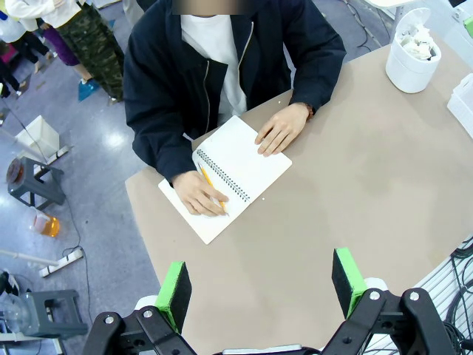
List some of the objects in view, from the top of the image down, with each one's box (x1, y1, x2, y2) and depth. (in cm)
- white trash bin: [386, 8, 441, 93], 58.7 cm
- crumpled white tissue: [401, 24, 435, 60], 54.0 cm
- white box: [16, 115, 60, 160], 178.5 cm
- spiral notebook: [159, 116, 292, 244], 66.3 cm
- gray plastic stool: [7, 157, 66, 210], 140.4 cm
- bottle with orange liquid: [33, 208, 61, 237], 161.7 cm
- gray plastic stool: [21, 290, 88, 339], 116.4 cm

